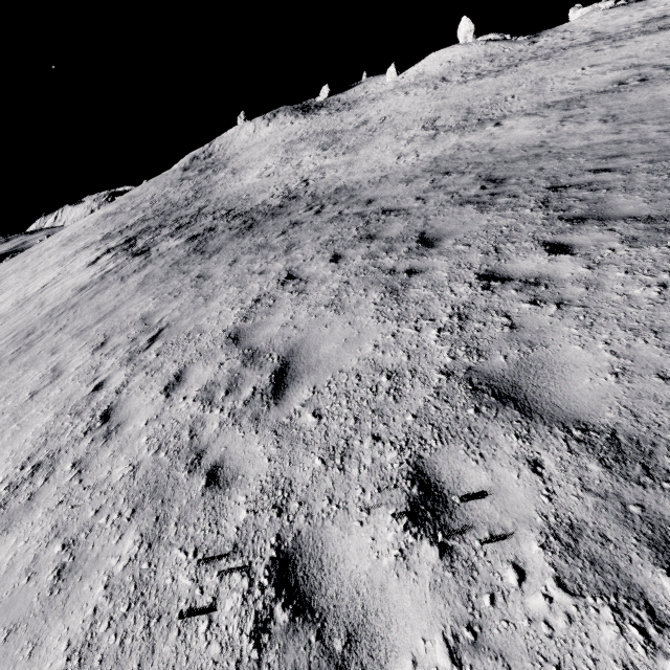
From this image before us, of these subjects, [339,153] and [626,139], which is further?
[339,153]

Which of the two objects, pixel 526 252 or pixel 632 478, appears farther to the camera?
pixel 526 252

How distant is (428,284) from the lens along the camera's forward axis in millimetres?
4984

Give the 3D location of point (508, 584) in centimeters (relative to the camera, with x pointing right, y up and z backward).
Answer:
(93, -135, -181)

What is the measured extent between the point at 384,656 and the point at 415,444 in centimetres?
132

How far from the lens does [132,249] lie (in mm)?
19219

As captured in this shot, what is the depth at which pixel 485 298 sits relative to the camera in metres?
4.15

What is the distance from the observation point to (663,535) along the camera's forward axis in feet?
5.77

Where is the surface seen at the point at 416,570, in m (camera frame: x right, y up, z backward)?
(0.49, -1.41, -2.01)

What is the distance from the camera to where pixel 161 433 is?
13.4ft

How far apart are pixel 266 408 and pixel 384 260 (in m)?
3.83

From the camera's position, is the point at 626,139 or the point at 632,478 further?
the point at 626,139

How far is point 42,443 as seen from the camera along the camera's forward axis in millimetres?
4969

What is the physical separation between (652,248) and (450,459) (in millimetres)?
3725

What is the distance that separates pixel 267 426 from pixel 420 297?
2.69 meters

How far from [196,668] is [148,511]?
1514mm

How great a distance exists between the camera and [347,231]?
8.95 m

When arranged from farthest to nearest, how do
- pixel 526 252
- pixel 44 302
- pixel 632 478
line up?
pixel 44 302 > pixel 526 252 > pixel 632 478

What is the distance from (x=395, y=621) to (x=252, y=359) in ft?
11.6

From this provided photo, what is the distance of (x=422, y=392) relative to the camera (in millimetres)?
3180

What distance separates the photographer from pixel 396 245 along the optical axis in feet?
22.5

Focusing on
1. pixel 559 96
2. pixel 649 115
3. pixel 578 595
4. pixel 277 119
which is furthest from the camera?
pixel 277 119

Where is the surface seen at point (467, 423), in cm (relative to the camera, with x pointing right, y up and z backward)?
(108, -72, -272)
